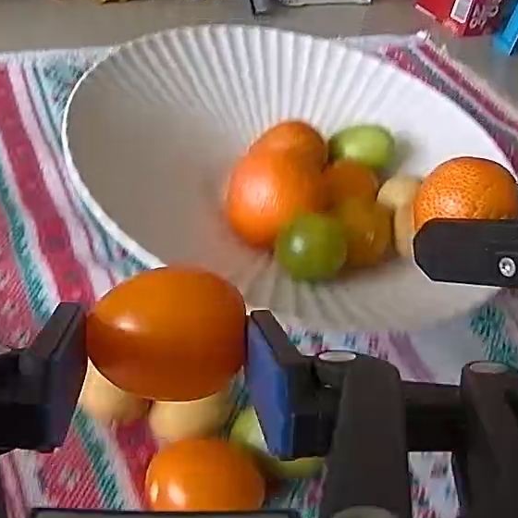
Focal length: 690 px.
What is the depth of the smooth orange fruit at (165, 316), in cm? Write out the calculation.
Real span ≈ 2.9 cm
Edge pixels: (165, 266), (165, 400)
Span in the image = 400 − 266 = 134 px
Depth = focal length × real span / span in the image = 690 × 2.9 / 134 = 14.9 cm
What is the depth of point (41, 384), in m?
0.104
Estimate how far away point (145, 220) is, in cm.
26.2
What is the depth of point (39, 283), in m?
0.265
